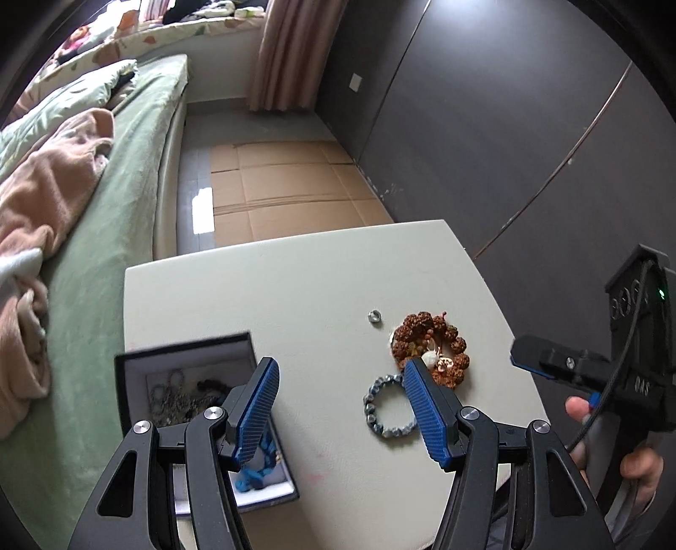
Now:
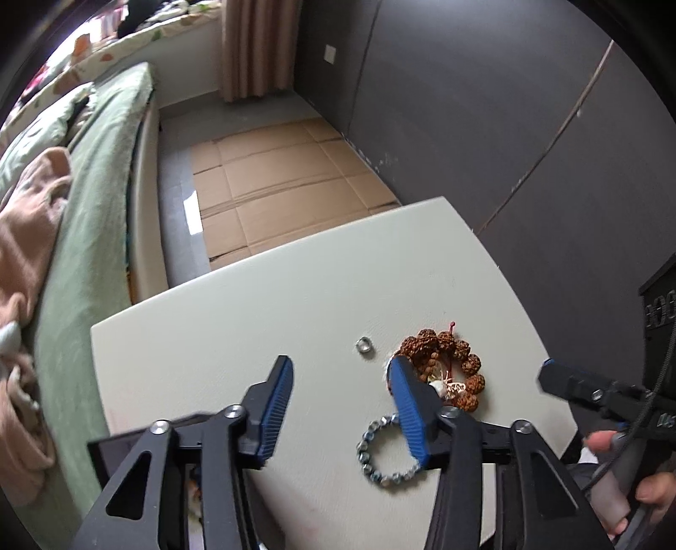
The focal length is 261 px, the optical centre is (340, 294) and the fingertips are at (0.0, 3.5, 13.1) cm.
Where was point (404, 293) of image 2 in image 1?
[407, 284]
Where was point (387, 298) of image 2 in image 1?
[393, 286]
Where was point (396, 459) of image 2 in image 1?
[396, 415]
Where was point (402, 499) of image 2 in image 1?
[399, 453]
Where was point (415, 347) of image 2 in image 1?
[416, 321]
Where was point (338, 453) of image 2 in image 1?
[346, 403]
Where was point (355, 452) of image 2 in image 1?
[362, 402]
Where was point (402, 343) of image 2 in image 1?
[405, 318]
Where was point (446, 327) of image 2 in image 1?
[439, 314]
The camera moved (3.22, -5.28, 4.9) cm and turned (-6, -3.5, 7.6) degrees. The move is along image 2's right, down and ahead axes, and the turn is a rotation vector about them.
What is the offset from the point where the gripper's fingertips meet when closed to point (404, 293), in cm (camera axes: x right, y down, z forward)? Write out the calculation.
In image 1: (407, 284)
Lens distortion: small
With the camera's turn undone = (407, 284) rotated by (6, 3.5, -7.6) degrees = (421, 246)
Shift in y = 246 - 293 = -47 px
Pixels from centre = 246 - 294 = -48 px
Depth = (focal length · move down - pixels from centre · move ahead) / shift = (261 · (-5.28) - (-48) · 4.9) / (-47) = (-1378.08 - (-235.2)) / (-47) = -1142.88 / (-47) = 24.3 cm
Right of the camera ≈ 6.1 cm
Down from the camera ≈ 0.0 cm
Offset = (right, down, depth) - fingertips = (6.1, 0.0, 24.3) - (0.0, 3.5, 13.1) = (6.1, -3.5, 11.2) cm
Between the fingers? no
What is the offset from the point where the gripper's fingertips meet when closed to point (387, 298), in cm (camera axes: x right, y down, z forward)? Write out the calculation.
In image 1: (393, 286)
Lens distortion: small
With the camera's turn undone = (393, 286) rotated by (6, 3.5, -7.6) degrees = (407, 250)
Shift in y = 250 - 298 = -48 px
Pixels from centre = 250 - 294 = -44 px
Depth = (focal length · move down - pixels from centre · move ahead) / shift = (261 · (-5.28) - (-44) · 4.9) / (-48) = (-1378.08 - (-215.6)) / (-48) = -1162.48 / (-48) = 24.2 cm
Right of the camera = (x - centre x) · depth / focal length = (387 - 340) · 24.2 / 261 = 4.4 cm
Down from the camera = (y - centre y) · depth / focal length = (298 - 294) · 24.2 / 261 = 0.4 cm
Offset = (right, down, depth) - fingertips = (4.4, 0.4, 24.2) - (0.0, 3.5, 13.1) = (4.4, -3.1, 11.1) cm
Between the fingers? no
